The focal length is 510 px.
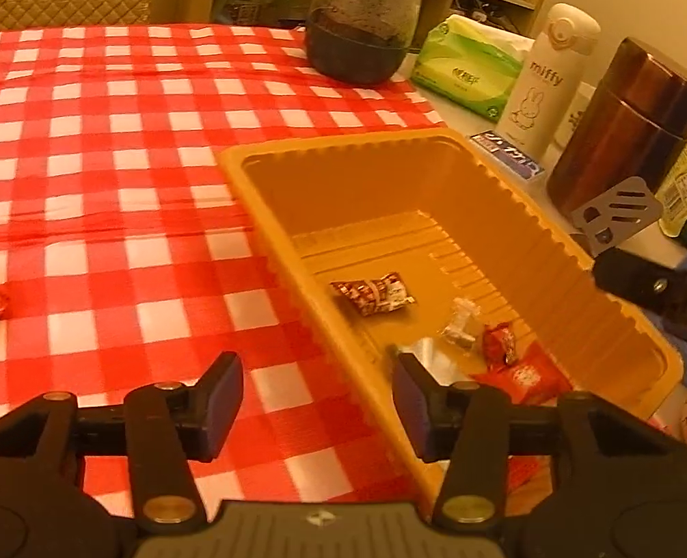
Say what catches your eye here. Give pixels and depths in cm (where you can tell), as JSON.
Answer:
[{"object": "dark glass jar", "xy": [364, 11]}, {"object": "red packet", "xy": [521, 377], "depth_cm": 29.3}, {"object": "orange plastic tray", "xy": [264, 179]}, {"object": "dark red candy", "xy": [373, 294], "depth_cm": 32.5}]

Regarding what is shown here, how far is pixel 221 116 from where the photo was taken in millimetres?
449

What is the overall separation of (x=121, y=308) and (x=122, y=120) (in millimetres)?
212

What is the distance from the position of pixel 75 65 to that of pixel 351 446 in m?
0.459

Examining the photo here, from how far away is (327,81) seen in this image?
55.7 cm

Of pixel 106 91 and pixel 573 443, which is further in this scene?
pixel 106 91

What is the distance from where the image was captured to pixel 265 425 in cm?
26.1

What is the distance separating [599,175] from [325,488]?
1.319ft

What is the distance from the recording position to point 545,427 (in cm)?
9.2

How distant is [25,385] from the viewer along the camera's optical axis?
22.9 cm

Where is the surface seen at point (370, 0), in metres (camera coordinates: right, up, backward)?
(0.033, 0.301, -0.495)

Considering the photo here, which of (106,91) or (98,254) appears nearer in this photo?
(98,254)

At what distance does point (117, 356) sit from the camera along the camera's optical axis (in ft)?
0.856

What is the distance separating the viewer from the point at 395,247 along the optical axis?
38.7cm

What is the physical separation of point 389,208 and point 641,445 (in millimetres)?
342

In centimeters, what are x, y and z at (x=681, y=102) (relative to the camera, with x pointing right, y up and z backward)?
(32.4, 15.9, -38.4)

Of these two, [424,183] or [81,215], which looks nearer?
[81,215]

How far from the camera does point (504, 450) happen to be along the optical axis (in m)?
0.078
